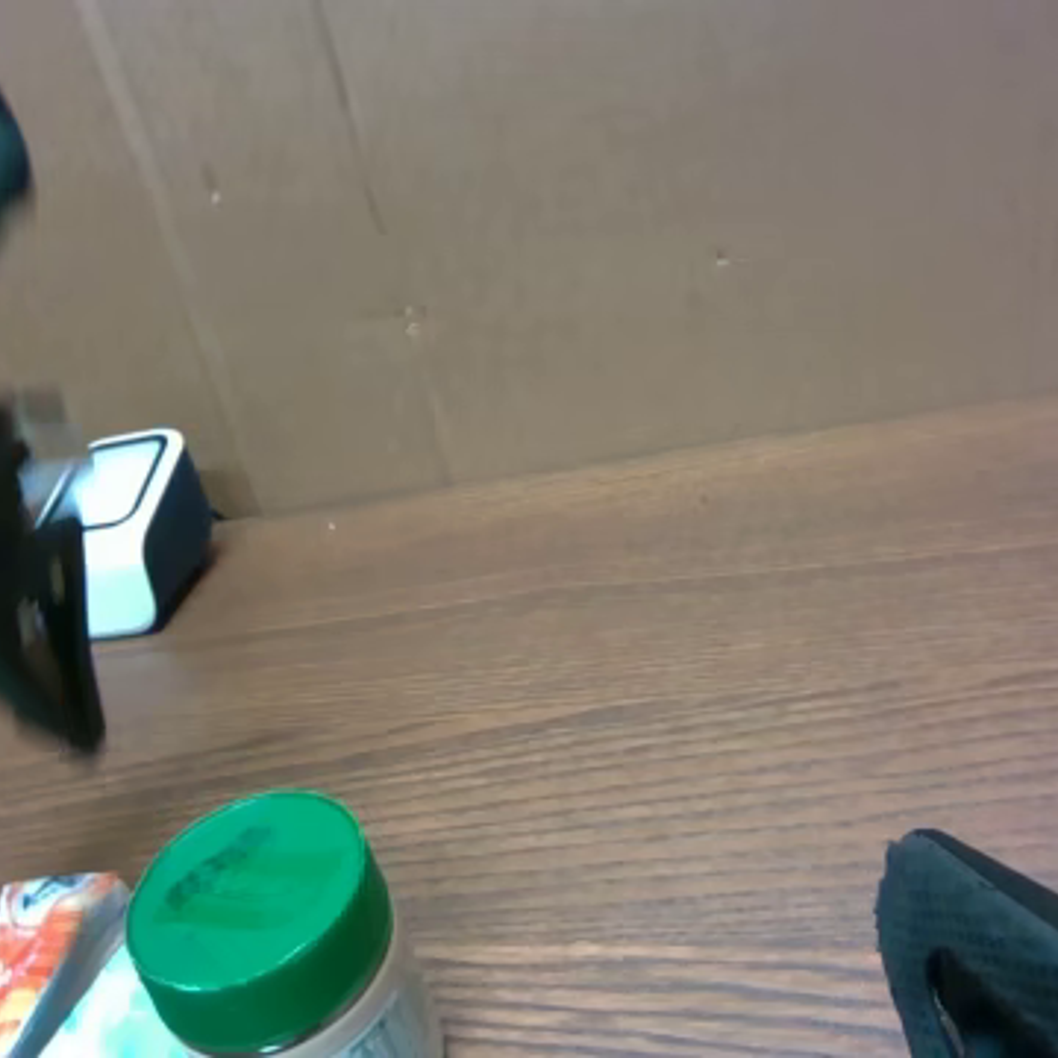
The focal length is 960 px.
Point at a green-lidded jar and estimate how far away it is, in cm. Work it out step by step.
Pixel: (274, 965)
Endpoints: (150, 999), (392, 907)
Size in the image = sqrt((392 - 150)^2 + (999 - 907)^2) = 259 px
Actual size: about 6.2 cm
Distance from the camera = focal length * actual size / size in the image = 960 * 6.2 / 259 = 23.0 cm
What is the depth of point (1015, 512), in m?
0.457
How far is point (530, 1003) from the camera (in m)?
0.290
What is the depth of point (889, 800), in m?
0.323
